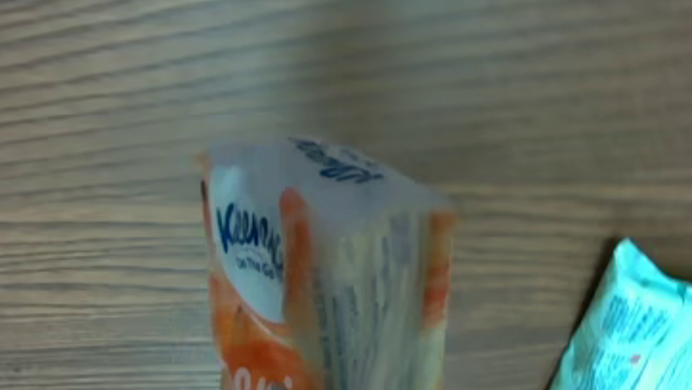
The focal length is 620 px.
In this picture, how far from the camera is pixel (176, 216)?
10.8 inches
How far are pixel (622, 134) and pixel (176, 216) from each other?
7.8 inches
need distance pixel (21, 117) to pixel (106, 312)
3.8 inches
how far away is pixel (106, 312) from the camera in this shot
11.4 inches
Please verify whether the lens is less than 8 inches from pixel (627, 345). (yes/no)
No
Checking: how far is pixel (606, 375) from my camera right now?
10.9 inches
